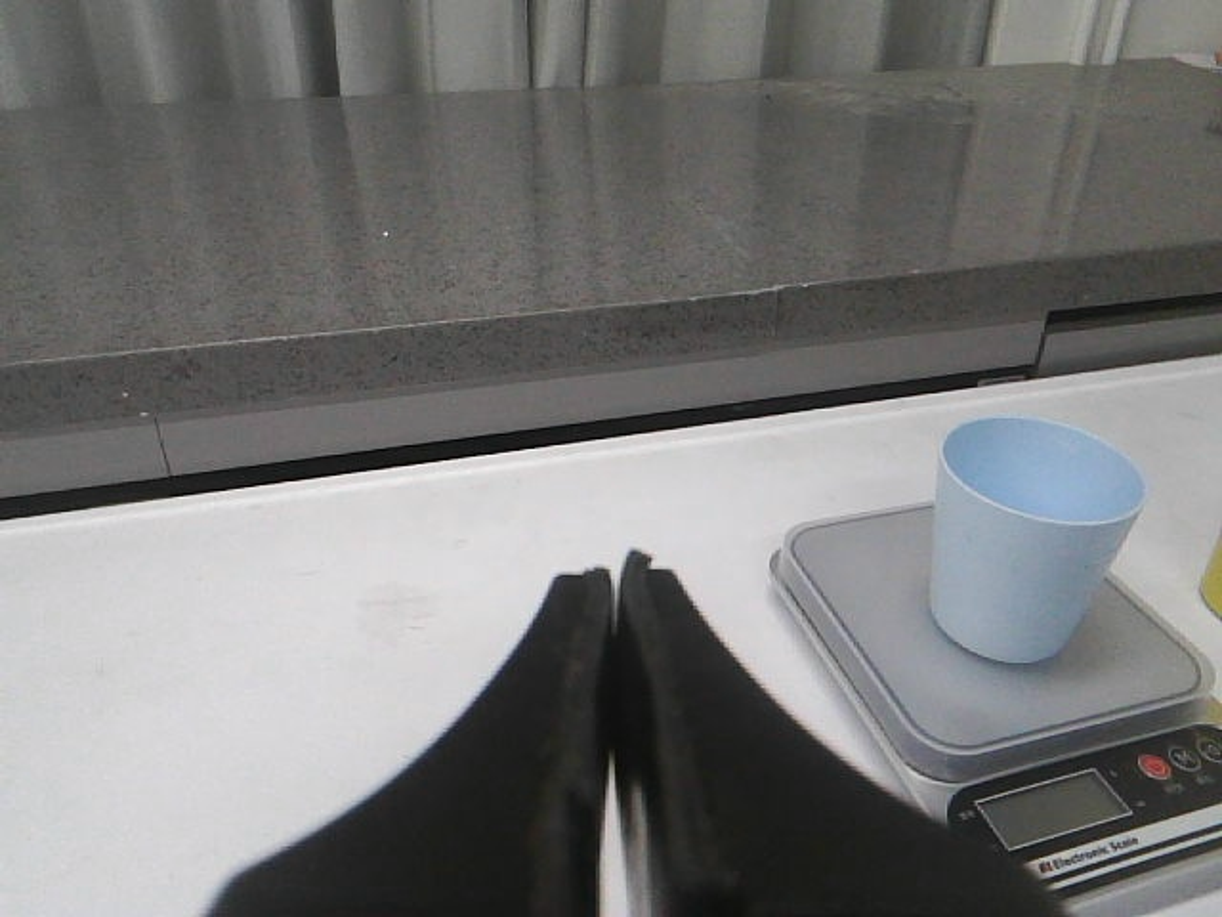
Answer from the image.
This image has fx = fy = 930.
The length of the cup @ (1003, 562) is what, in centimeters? Approx. 10.1 cm.
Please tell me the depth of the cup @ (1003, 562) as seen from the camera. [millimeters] Approx. 360 mm.
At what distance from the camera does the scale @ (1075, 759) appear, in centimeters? Approx. 37.0 cm.
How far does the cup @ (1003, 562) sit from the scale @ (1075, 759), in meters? Approx. 0.085 m.
